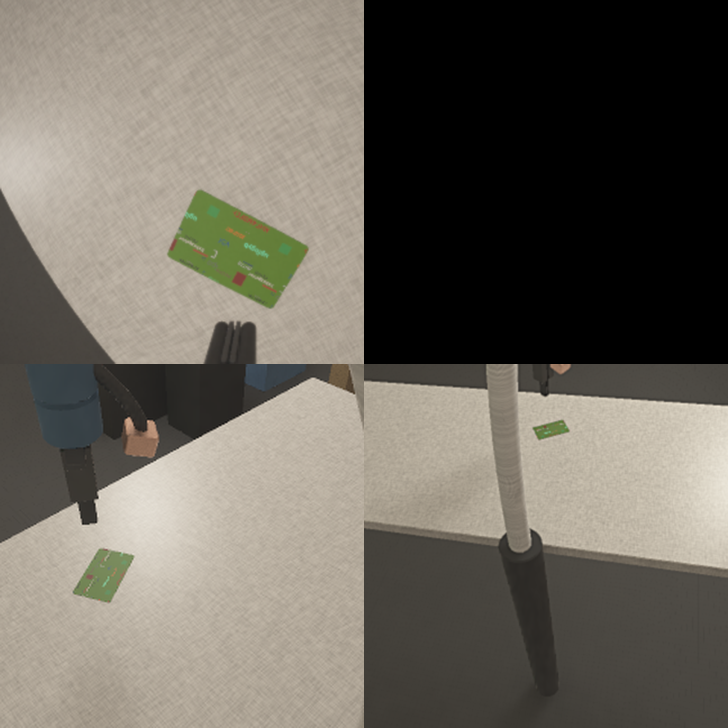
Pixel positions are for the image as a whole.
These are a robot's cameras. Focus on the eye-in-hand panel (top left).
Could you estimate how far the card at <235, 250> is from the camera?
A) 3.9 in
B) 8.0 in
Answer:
B)
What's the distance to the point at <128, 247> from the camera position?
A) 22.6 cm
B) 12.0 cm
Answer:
A)
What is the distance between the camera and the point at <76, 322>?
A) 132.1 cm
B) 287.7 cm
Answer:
A)
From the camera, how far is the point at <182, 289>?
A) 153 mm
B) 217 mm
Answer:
B)
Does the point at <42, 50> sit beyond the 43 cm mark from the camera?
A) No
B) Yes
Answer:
A)
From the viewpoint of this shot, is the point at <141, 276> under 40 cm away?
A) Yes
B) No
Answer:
A)
